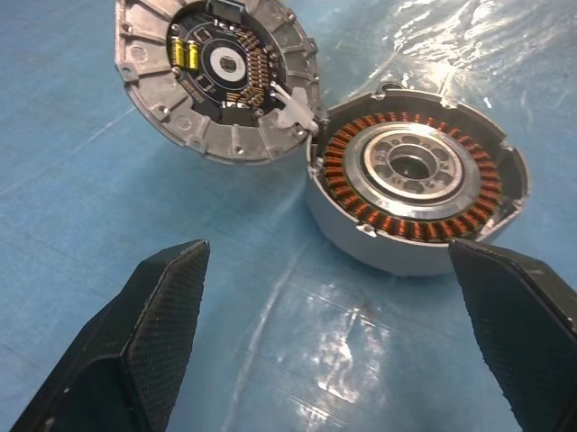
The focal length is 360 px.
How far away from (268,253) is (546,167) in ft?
0.501

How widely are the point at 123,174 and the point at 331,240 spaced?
0.119 metres

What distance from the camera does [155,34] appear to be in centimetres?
13.4

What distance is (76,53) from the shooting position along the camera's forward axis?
0.267 m

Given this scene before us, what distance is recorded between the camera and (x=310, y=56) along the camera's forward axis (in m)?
0.170

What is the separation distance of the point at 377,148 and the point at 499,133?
0.184ft

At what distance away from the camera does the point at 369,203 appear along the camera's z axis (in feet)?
0.481

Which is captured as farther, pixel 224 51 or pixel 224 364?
pixel 224 51

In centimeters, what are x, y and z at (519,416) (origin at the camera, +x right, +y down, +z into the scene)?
(4.8, 4.1, 7.2)

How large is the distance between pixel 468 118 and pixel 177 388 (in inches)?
6.58

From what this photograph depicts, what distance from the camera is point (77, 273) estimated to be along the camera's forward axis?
157 mm

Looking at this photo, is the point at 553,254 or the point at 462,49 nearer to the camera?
the point at 553,254

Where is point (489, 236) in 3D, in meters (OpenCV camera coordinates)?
(0.076, 0.007, 0.133)

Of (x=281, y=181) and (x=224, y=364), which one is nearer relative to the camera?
(x=224, y=364)

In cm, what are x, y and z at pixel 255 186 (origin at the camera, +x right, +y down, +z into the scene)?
(-1.7, -1.6, 18.3)

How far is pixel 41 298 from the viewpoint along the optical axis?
15.0 centimetres

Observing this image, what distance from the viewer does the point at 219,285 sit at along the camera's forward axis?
0.151 m

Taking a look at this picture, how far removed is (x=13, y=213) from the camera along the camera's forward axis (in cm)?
17.7

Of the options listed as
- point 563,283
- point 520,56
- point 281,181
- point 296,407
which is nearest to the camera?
point 563,283

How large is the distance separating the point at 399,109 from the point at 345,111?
2.9 centimetres

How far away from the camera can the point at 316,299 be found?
0.146 m

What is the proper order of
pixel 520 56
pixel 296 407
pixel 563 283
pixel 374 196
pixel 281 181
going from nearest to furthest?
pixel 563 283
pixel 296 407
pixel 374 196
pixel 281 181
pixel 520 56
